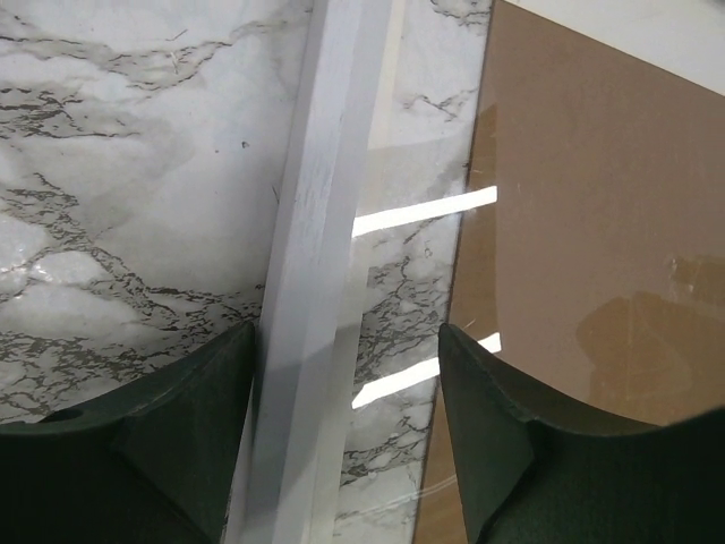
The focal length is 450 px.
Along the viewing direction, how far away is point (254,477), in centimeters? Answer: Estimated at 14.5 centimeters.
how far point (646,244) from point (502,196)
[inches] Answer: They're about 3.6 inches apart.
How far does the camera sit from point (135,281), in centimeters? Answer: About 13.9 centimeters from the camera.
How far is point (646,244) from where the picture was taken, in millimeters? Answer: The depth is 220 millimeters.
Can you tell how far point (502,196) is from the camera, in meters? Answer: Somewhere near 0.187 meters.
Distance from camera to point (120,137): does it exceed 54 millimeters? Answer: yep
